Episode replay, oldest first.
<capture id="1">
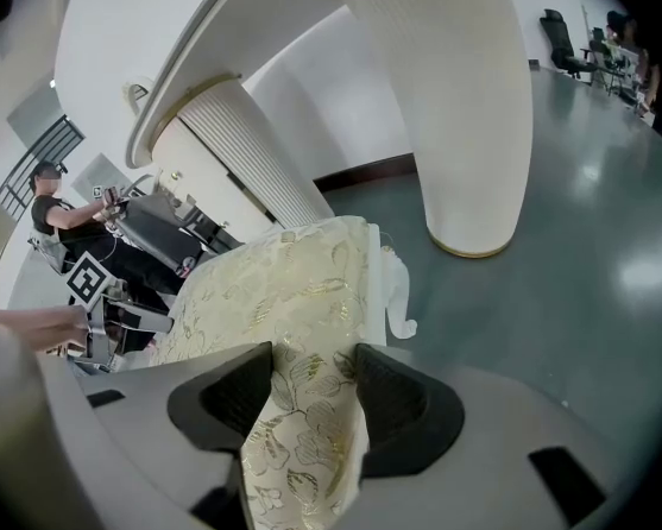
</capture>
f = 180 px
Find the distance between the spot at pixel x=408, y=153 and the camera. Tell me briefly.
Maybe 0.736 meters.
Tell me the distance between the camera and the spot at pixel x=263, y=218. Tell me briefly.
The spot at pixel x=263, y=218 sits about 0.562 meters away.
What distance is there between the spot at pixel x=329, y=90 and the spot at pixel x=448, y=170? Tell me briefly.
Estimated: 0.621 meters.
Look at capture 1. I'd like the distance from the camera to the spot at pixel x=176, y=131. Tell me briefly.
Around 0.308 meters.
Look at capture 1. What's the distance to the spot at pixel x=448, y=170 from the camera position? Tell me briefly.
About 0.329 meters from the camera.
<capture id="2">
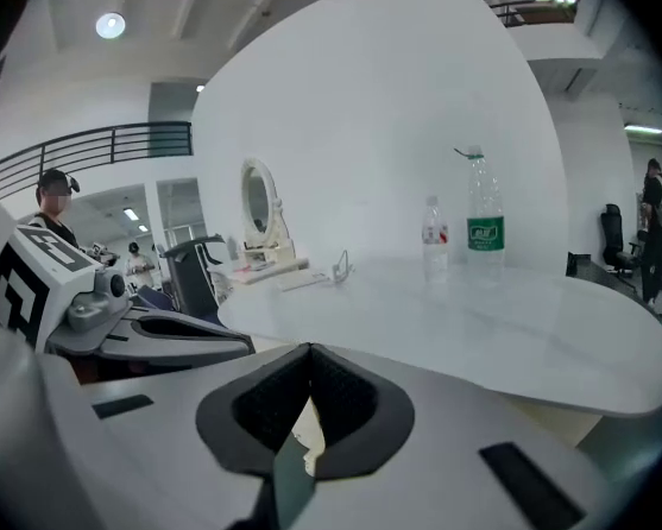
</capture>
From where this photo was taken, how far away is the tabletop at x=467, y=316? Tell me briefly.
Approximately 0.294 meters.
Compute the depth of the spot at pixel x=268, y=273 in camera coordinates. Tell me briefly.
It's roughly 1.004 meters from the lens.
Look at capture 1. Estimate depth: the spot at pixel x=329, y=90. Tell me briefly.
Depth: 0.564 meters.
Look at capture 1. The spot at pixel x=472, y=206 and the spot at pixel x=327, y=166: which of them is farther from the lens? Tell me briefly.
The spot at pixel x=327, y=166 is the more distant one.
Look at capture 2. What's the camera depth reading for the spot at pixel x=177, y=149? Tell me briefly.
About 2.127 meters.
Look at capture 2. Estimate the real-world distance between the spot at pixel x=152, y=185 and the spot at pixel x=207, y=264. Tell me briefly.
Around 2.054 meters, point to point.
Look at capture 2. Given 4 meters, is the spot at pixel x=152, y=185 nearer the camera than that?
yes
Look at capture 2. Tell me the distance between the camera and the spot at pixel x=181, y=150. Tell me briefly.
About 2.178 meters.
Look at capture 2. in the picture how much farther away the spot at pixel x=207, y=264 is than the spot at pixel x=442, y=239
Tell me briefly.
It's 1.172 meters farther away.
